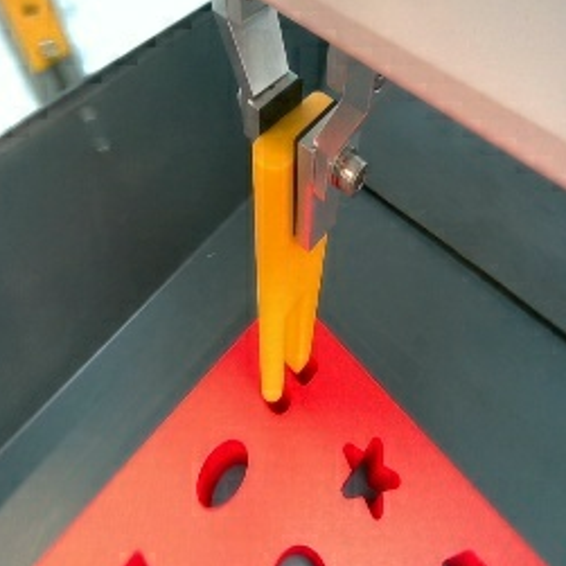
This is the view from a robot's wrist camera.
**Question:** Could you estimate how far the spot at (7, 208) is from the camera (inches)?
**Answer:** Estimated at 9.3 inches.

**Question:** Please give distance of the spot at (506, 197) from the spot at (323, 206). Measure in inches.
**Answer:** The distance is about 10.7 inches.

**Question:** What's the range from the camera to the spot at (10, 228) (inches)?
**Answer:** Roughly 9.4 inches from the viewpoint.

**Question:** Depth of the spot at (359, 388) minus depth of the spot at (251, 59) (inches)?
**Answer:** 5.3 inches farther.

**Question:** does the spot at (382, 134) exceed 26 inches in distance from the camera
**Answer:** no

